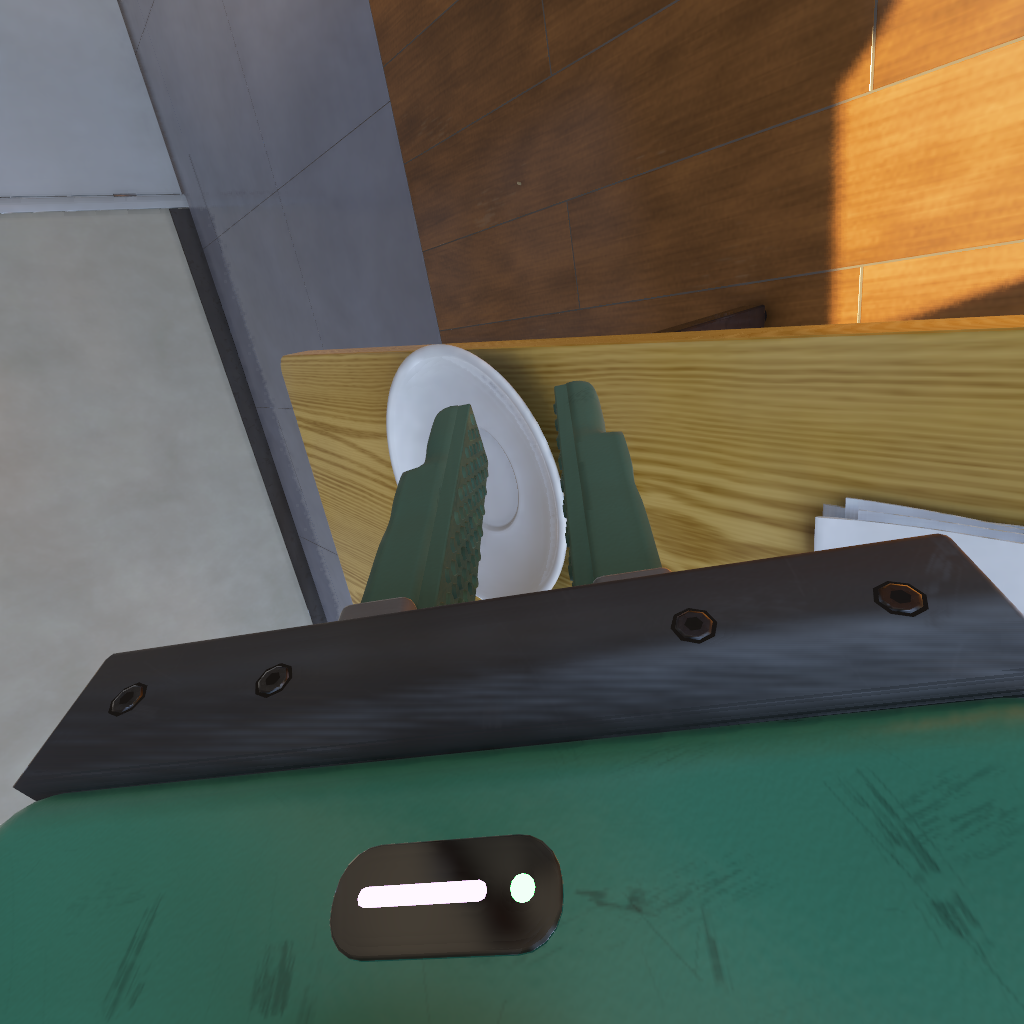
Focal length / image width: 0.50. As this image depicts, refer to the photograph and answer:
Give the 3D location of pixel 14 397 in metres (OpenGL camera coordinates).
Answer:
(-2.164, 0.498, -2.349)

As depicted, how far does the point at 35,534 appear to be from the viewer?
97.81 inches

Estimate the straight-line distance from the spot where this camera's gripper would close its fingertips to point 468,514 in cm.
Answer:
4.1

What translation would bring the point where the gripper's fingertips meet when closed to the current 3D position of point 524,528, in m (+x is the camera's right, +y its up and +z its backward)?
(0.005, -0.034, -0.157)

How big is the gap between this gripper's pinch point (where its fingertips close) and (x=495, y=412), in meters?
0.14

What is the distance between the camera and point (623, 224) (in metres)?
1.01

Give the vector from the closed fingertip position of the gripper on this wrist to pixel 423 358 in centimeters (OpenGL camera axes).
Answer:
(-5.1, 6.1, -14.8)

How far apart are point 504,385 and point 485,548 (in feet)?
0.40

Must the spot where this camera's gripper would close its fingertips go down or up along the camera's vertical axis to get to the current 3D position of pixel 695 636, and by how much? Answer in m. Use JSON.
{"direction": "down", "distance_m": 0.037}

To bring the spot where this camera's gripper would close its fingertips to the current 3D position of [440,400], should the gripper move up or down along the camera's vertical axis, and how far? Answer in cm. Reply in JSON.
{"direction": "up", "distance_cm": 4.2}

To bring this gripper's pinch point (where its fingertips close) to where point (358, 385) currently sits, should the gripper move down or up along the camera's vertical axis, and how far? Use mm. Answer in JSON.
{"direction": "up", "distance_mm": 72}

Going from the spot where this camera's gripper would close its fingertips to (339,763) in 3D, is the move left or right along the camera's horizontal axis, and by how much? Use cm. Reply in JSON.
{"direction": "left", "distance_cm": 2.1}

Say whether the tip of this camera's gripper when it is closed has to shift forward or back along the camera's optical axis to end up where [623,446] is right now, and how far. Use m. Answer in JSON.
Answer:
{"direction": "back", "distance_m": 0.039}

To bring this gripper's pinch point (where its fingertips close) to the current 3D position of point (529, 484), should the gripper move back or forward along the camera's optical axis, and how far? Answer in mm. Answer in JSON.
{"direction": "forward", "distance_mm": 139}

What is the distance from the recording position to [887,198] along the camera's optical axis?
722mm

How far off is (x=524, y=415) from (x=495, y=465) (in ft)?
0.20

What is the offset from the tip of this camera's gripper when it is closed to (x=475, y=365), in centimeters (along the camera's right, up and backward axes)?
(-2.0, 4.8, -11.5)

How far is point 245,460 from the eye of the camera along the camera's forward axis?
9.955 feet

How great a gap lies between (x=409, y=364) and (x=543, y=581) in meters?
0.14

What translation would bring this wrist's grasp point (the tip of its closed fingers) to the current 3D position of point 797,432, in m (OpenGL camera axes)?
(0.096, 0.003, -0.035)
